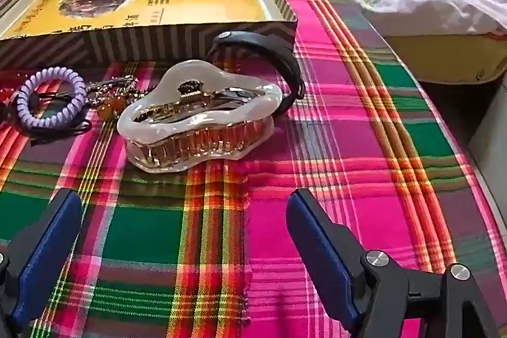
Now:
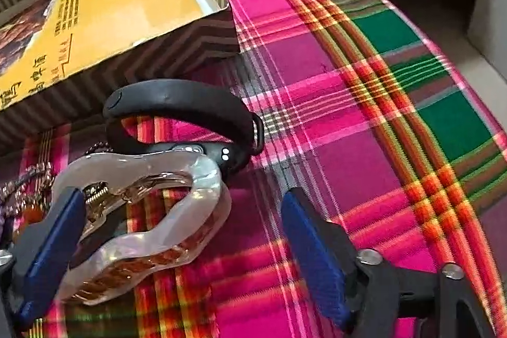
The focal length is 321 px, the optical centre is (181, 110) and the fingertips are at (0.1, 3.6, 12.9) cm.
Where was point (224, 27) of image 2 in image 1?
[289, 33]
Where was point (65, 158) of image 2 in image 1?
[147, 81]
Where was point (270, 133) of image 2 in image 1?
[302, 104]
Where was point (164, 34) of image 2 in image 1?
[246, 22]
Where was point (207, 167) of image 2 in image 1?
[275, 88]
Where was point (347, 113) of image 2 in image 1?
[356, 109]
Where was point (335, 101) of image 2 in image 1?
[349, 101]
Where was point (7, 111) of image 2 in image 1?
[103, 32]
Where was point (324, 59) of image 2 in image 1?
[347, 77]
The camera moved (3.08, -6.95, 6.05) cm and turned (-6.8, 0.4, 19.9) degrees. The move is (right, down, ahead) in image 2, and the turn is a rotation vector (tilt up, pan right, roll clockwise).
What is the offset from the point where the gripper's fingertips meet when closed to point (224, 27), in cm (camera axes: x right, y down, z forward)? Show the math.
In image 1: (289, 33)
Lens distortion: too large to triangulate
Estimated depth ≈ 17.5 cm
Right of the camera ≈ 2.5 cm
Down from the camera ≈ -4.7 cm
Offset = (right, down, depth) − fingertips = (2.5, -4.7, 17.5) − (0.1, 3.6, 12.9) = (2.4, -8.3, 4.6) cm
Between the fingers? no
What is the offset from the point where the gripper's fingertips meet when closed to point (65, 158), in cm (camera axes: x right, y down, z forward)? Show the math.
In image 1: (147, 81)
Lens distortion: small
With the camera's turn undone = (147, 81) rotated by (6.8, -0.4, -19.9) degrees = (130, 57)
Shift in y = 57 − 158 = -101 px
Pixels from centre = 57 − 110 = -53 px
Depth = (focal length × move down − pixels from centre × move ahead) ÷ shift = (321 × (-6.95) − (-53) × 6.05) ÷ (-101) = (-2230.95 − (-320.65)) ÷ (-101) = -1910.3 ÷ (-101) = 18.9 cm
Right of the camera ≈ -7.2 cm
Down from the camera ≈ 3.0 cm
Offset = (right, down, depth) − fingertips = (-7.2, 3.0, 18.9) − (0.1, 3.6, 12.9) = (-7.3, -0.6, 6.0) cm
Between the fingers? no
